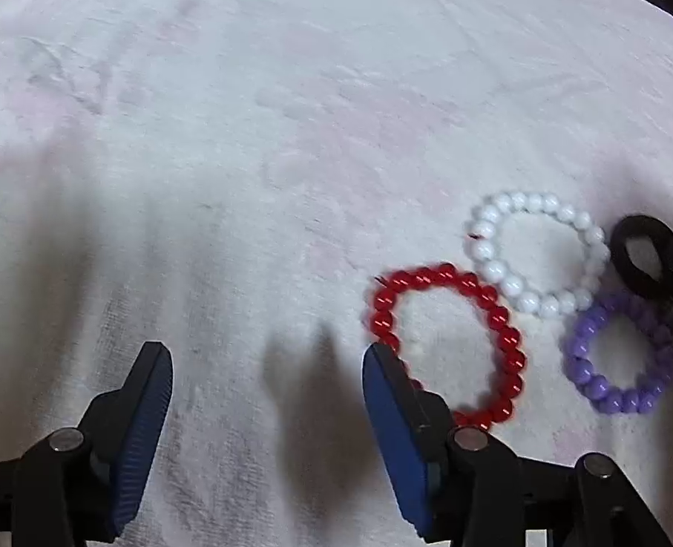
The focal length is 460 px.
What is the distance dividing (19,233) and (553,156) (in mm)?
265

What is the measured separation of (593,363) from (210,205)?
6.79 inches

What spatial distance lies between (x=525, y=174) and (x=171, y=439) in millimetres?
191

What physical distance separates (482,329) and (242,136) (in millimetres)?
137

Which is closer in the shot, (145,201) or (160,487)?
(160,487)

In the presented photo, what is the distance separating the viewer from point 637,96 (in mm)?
274

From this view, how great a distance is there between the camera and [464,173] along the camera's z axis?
0.662ft

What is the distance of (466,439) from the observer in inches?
3.32

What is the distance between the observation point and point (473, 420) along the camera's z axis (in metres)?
0.145

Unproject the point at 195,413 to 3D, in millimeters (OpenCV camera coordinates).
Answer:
(-46, 48, 143)

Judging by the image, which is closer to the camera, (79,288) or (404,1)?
(79,288)

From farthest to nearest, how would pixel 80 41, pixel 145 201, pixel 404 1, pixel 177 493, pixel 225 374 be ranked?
pixel 404 1 → pixel 80 41 → pixel 145 201 → pixel 225 374 → pixel 177 493

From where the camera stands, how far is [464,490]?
76mm

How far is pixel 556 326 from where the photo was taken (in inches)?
6.66

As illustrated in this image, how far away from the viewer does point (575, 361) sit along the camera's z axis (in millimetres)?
159

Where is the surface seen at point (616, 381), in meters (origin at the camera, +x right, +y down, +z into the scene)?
(0.116, 0.046, 0.158)

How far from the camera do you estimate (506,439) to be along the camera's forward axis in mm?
145

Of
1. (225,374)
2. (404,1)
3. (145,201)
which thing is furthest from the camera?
(404,1)

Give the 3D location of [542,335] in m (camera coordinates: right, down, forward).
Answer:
(0.082, 0.025, 0.167)

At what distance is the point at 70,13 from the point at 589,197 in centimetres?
39.9

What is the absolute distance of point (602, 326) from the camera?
0.170m

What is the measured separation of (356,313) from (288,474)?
0.062 m

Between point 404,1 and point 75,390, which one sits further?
point 404,1
